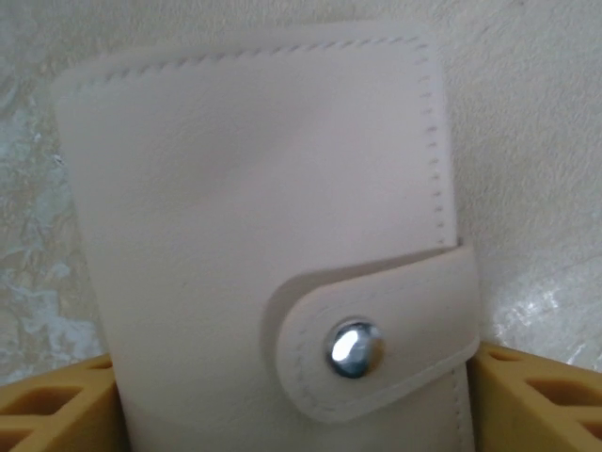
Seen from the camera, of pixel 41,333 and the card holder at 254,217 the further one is pixel 41,333.
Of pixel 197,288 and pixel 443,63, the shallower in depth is pixel 197,288.
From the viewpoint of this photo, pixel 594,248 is 90 millimeters away.
